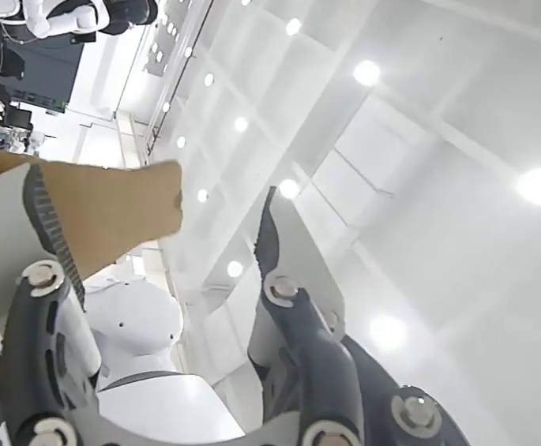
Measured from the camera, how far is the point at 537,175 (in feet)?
13.34

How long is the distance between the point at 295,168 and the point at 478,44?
286.7cm

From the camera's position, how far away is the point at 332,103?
6000mm

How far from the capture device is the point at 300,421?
70mm

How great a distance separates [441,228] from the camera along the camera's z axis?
4.62 metres

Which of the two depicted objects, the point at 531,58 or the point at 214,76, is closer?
the point at 531,58

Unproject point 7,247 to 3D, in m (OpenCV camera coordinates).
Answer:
(-0.062, 0.006, 0.080)

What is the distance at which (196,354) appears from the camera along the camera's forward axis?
6988 mm

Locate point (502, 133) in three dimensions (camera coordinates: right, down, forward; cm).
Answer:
(238.9, -94.2, 433.2)

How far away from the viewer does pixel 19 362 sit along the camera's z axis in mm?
64

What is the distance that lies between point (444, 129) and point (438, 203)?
2.798 feet

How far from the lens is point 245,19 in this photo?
24.483ft

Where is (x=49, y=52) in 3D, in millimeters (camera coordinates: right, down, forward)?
(-2973, -2338, 4526)

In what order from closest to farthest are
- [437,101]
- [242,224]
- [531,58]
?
1. [531,58]
2. [437,101]
3. [242,224]

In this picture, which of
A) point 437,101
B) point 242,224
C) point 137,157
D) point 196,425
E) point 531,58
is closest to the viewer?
point 196,425

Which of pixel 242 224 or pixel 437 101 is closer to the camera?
pixel 437 101

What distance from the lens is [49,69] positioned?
469.0 cm

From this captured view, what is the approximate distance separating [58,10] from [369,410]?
7.996 ft

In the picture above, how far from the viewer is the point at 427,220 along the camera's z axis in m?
4.73

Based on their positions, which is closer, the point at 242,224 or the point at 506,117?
the point at 506,117

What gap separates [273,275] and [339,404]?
0.109ft

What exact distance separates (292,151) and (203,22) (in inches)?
183.50

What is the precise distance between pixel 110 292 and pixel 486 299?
443.1cm
